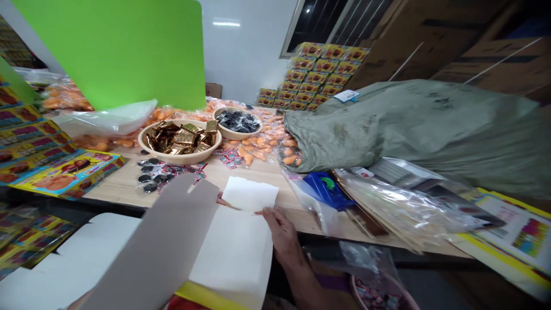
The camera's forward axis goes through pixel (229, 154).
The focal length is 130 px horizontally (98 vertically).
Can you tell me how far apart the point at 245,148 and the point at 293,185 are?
270mm

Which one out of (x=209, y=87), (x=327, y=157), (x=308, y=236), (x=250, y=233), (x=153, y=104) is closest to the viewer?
(x=250, y=233)

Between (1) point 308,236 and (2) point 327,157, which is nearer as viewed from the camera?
(2) point 327,157

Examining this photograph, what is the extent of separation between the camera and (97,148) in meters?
0.511

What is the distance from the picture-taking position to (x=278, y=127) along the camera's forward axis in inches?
32.43

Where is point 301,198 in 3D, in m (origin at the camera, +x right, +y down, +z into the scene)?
(0.224, 0.182, 0.421)

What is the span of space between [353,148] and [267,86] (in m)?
1.711

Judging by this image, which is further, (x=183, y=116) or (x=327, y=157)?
(x=183, y=116)

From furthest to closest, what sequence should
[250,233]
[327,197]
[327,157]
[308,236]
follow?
1. [308,236]
2. [327,157]
3. [327,197]
4. [250,233]

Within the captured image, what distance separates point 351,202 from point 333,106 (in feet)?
2.430

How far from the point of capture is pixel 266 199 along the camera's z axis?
12.74 inches

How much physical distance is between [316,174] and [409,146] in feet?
1.026

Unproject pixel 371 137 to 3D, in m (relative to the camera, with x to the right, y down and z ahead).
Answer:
(0.483, -0.079, 0.456)

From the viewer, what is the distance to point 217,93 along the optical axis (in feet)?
6.121

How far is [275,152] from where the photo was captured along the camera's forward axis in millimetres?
622

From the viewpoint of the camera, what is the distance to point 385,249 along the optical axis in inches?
20.80

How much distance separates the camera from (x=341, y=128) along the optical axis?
0.571m

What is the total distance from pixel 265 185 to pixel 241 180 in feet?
0.193

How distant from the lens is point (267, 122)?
902 mm

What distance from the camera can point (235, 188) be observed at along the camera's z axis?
1.116 ft

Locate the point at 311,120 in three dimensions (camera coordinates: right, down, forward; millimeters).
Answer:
(465, -255, 763)

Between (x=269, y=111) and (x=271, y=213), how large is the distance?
102.6 cm
